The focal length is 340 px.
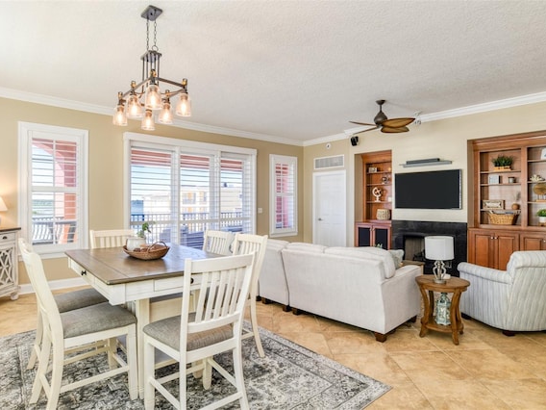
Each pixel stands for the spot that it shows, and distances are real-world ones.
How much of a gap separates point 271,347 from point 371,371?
34.5 inches

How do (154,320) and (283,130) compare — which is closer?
(154,320)

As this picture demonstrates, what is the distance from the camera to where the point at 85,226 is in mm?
5084

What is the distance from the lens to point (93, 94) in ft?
15.2

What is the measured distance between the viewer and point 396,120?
436 centimetres

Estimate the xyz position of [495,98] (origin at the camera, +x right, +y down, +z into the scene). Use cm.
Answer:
(319, -152, 473)

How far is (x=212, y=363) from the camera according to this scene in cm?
234

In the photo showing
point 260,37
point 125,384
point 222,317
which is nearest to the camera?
point 222,317

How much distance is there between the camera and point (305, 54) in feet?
11.0

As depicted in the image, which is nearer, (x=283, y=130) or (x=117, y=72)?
(x=117, y=72)

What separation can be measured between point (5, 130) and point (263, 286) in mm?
3950

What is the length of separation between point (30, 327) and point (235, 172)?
4.29m

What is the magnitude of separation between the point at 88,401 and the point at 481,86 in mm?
5156

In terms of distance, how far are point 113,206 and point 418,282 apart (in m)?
4.51

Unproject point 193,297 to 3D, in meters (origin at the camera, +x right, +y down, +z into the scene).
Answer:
(-0.57, 0.67, 2.44)

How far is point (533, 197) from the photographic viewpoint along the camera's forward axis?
516 centimetres

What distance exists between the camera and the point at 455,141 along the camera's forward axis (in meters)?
5.37

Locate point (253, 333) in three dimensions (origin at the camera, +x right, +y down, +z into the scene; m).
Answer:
(-0.16, 1.08, 2.84)

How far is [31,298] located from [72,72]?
2.93 m

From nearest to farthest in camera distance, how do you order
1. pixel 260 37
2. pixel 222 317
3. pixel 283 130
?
pixel 222 317
pixel 260 37
pixel 283 130

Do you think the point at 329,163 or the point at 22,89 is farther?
the point at 329,163

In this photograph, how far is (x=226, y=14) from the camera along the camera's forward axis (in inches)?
105

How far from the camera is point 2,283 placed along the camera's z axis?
4.21 meters
